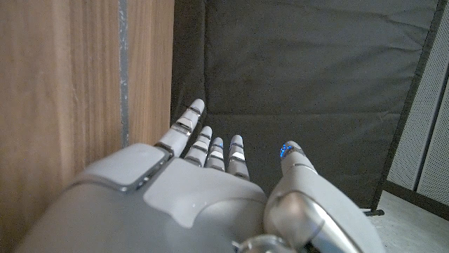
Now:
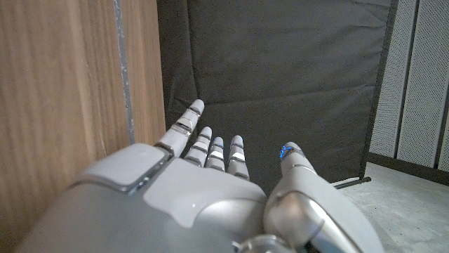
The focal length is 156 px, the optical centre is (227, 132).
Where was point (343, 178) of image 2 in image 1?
hidden
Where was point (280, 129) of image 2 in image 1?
hidden
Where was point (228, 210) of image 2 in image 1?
moved
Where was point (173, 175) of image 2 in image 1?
on the gripper
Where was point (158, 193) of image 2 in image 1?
on the gripper
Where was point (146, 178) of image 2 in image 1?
on the gripper
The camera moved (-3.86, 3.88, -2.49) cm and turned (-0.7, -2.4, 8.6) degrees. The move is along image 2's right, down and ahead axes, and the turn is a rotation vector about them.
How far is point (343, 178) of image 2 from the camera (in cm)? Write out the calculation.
Match in image 1: hidden, so can't triangulate
Estimated depth ~ 63.4 cm
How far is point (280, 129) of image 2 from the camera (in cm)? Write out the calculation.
Match in image 1: hidden, so can't triangulate
Estimated depth ~ 54.9 cm
